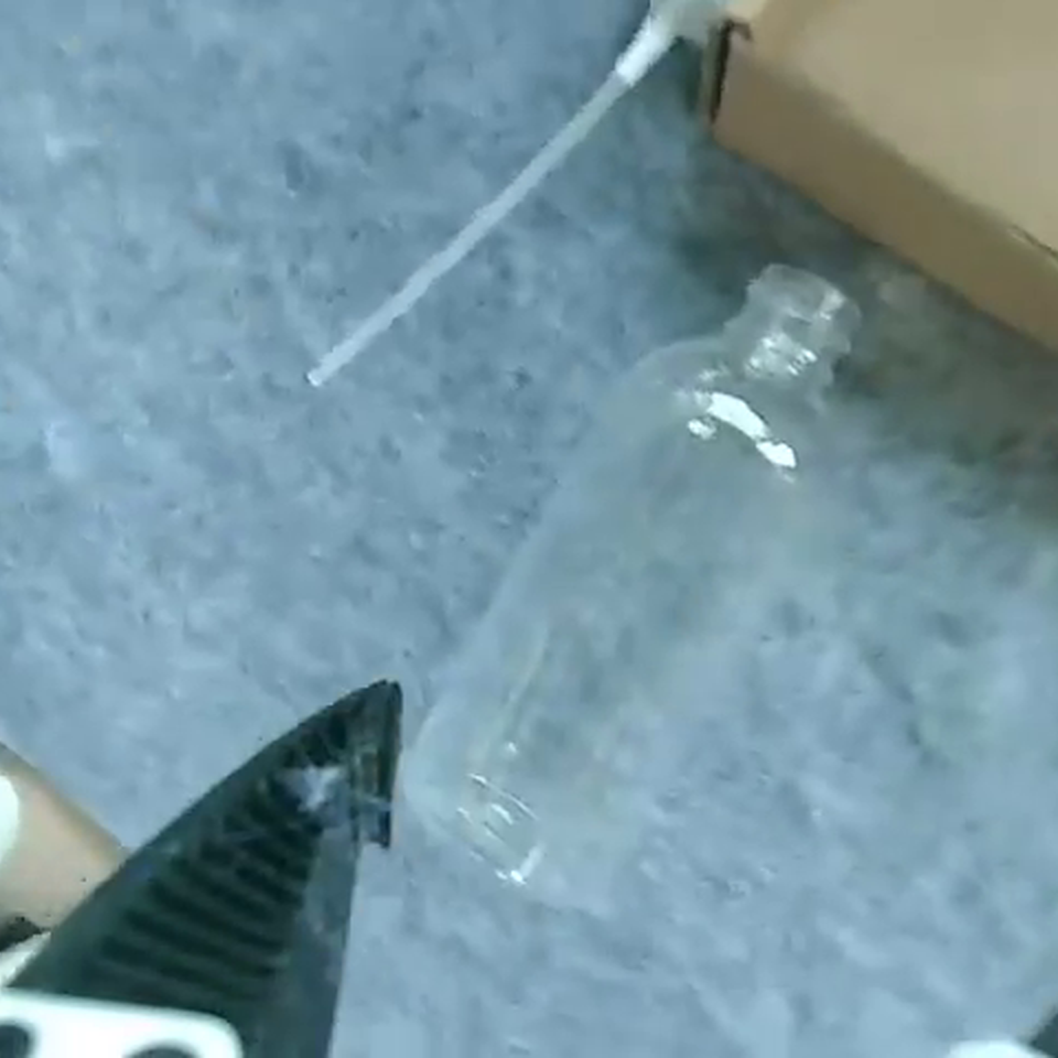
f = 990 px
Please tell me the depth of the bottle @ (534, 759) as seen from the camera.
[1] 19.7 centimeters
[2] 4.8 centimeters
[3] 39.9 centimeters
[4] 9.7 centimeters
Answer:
1
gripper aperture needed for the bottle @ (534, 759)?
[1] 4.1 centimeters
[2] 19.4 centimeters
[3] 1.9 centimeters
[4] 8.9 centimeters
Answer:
1
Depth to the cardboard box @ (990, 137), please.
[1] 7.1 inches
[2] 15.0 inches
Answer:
1
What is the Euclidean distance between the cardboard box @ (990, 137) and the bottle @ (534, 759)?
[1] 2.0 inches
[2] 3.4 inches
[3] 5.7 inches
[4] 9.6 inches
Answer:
3
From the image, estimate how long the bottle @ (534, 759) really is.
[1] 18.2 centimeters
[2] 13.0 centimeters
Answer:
2
